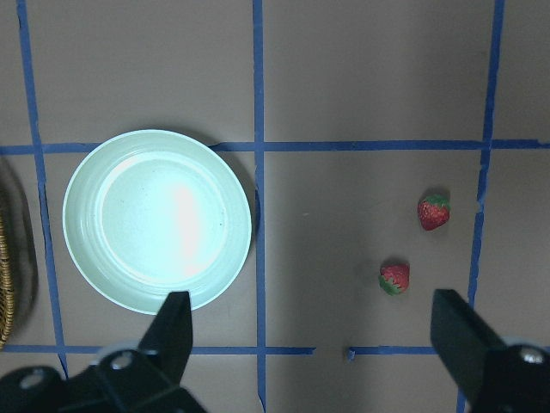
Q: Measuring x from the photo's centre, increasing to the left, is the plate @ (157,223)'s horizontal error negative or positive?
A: positive
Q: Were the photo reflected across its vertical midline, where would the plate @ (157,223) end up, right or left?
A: right
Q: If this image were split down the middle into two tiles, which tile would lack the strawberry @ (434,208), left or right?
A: left
